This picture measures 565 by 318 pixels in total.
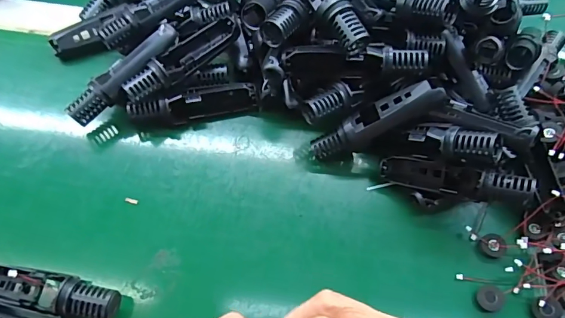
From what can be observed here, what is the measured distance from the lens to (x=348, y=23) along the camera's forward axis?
0.33 metres

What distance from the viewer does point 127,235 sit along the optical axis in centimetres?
35.7

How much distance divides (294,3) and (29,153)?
0.28m

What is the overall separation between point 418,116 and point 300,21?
13.2cm

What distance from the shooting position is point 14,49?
42.6 centimetres

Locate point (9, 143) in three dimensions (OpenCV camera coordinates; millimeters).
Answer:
(-255, -15, 386)

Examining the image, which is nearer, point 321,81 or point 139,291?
point 139,291

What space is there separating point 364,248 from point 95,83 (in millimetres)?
280

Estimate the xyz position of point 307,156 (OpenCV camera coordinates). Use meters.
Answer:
(0.024, -0.003, 0.400)

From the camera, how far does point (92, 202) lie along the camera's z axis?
14.50 inches

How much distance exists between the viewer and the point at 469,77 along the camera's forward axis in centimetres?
39.0

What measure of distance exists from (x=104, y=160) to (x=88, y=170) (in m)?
0.02

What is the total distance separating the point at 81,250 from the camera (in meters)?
0.35

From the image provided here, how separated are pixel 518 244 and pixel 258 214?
8.83 inches

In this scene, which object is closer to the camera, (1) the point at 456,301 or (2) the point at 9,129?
(1) the point at 456,301

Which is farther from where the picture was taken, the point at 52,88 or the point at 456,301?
the point at 52,88

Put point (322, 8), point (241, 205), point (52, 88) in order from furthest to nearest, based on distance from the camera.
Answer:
point (52, 88) > point (241, 205) > point (322, 8)

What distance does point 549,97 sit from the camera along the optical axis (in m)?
0.41

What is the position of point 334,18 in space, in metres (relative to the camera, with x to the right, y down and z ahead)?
(0.043, -0.115, 0.337)

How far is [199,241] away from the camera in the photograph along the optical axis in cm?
35.9

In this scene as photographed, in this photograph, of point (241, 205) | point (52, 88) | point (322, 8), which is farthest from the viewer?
point (52, 88)

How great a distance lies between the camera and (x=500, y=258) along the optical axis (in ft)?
1.18

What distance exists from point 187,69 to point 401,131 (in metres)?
0.20
